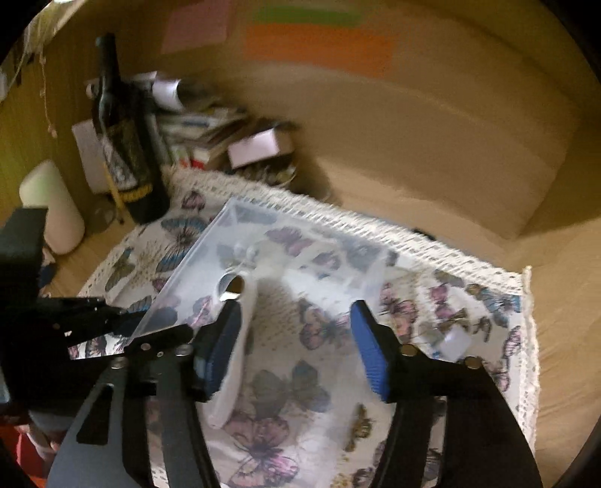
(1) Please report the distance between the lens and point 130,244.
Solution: 26.7 cm
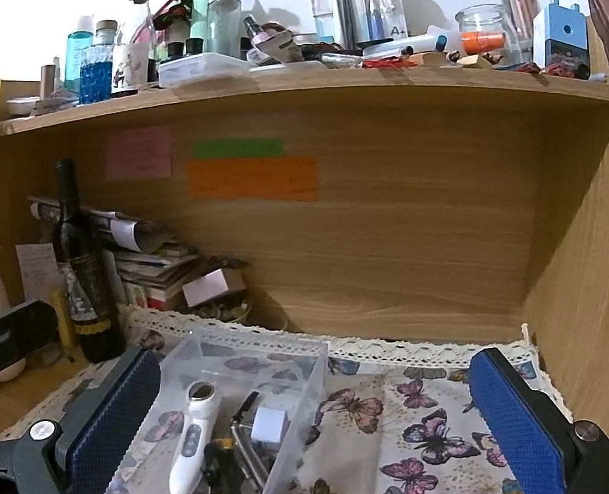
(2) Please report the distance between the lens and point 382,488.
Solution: 27.6 cm
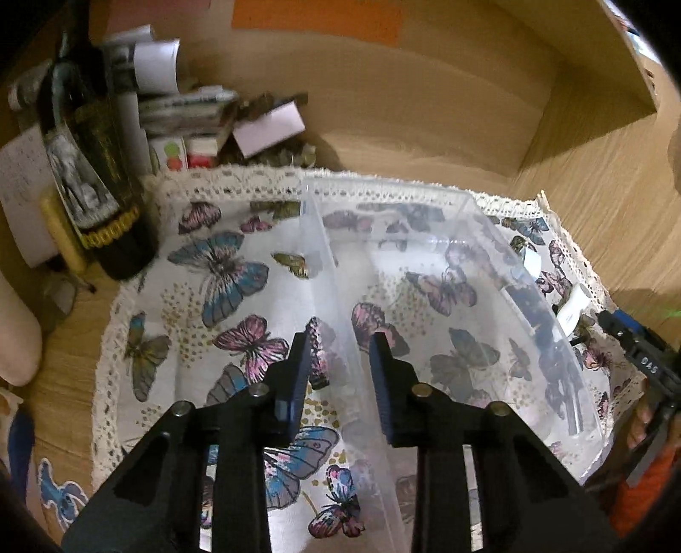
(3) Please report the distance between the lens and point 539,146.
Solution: 34.1 cm
